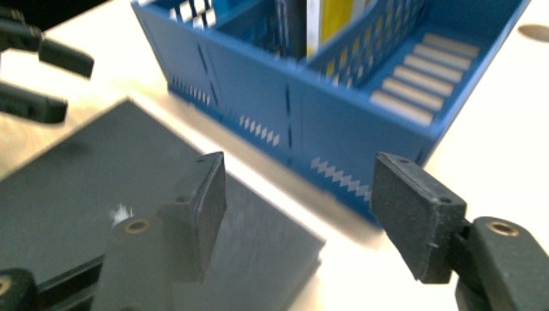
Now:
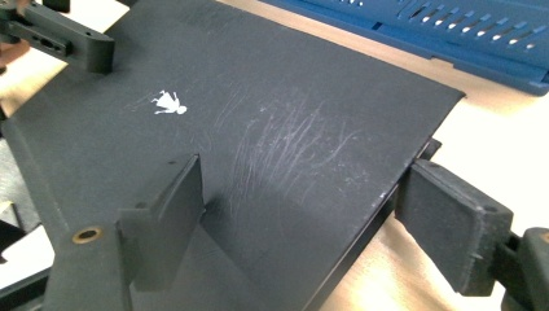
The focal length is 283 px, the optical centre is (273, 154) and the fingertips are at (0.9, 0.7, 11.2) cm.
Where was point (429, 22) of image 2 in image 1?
[320, 173]
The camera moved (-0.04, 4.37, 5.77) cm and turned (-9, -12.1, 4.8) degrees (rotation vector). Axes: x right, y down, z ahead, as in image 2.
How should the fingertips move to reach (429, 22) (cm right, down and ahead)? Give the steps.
Match in image 1: (320, 173)
Lens distortion: small
With the camera's turn undone = (320, 173) rotated by (9, 12.1, -4.8) degrees = (385, 121)
Disparity in y = 121 − 22 = 99 px
Pixels from centre = 121 − 154 = -33 px
Depth = (focal length × move down − pixels from centre × move ahead) ÷ disparity = (283 × 4.37 − (-33) × 5.77) ÷ 99 = (1236.71 − (-190.41)) ÷ 99 = 1427.12 ÷ 99 = 14.4 cm
Right of the camera = (x − centre x) × depth ÷ focal length = (429 − 273) × 14.4 ÷ 283 = 7.9 cm
Down from the camera = (y − centre y) × depth ÷ focal length = (22 − 154) × 14.4 ÷ 283 = -6.7 cm
Offset = (right, down, depth) − fingertips = (7.9, -6.7, 14.4) − (0.9, 0.7, 11.2) = (7.0, -7.4, 3.2) cm
Between the fingers? no
